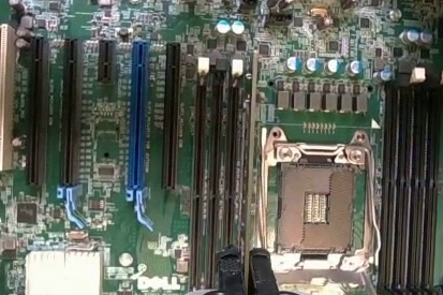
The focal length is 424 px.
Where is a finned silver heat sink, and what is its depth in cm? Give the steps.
Pixel: (62, 287)
Endpoints: (25, 287), (101, 287)
Span in the image = 101 - 25 = 76 px
Physical span ~ 4.4 cm
Distance = focal length * physical span / span in the image = 424 * 4.4 / 76 = 24.5 cm
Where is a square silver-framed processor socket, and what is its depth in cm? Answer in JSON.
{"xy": [318, 199], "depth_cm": 27.3}
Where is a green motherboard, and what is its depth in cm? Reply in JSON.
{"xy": [108, 167], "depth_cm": 26.5}
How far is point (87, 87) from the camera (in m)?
0.263
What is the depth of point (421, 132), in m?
0.276
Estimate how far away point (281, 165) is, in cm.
27.1
